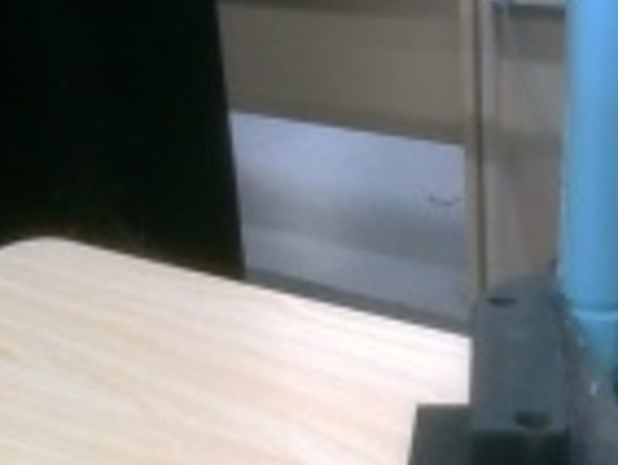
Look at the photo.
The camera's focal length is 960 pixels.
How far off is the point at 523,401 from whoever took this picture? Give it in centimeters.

around 7.8 centimeters

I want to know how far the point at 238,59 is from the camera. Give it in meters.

around 1.736 meters

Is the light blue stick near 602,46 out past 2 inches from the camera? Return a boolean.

true

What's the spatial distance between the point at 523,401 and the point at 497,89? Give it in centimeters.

around 144.0 centimeters

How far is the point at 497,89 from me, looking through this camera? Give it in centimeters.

around 147.2 centimeters

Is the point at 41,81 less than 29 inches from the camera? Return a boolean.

false

